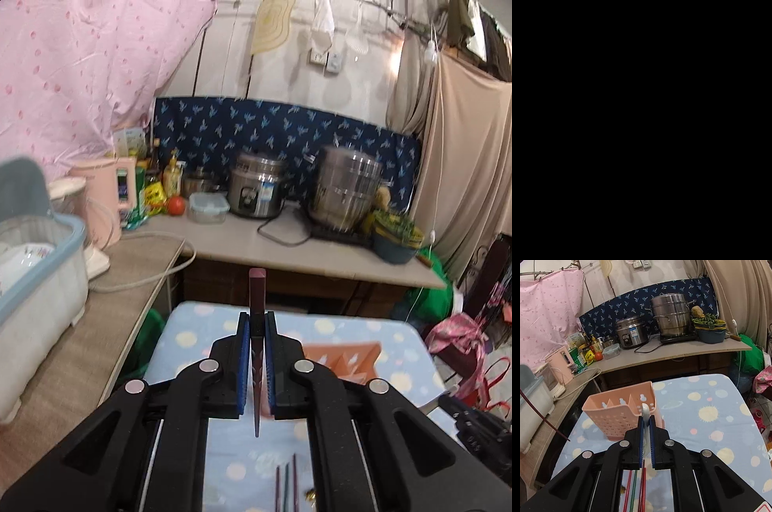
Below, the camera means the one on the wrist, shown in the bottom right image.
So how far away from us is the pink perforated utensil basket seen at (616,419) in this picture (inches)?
10.7
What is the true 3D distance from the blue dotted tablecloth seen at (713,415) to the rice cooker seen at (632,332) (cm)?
82.1
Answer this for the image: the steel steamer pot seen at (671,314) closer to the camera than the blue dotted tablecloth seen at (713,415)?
Nope.
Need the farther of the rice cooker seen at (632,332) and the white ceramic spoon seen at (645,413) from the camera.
rice cooker
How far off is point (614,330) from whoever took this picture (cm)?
117.6
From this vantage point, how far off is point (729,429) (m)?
0.250
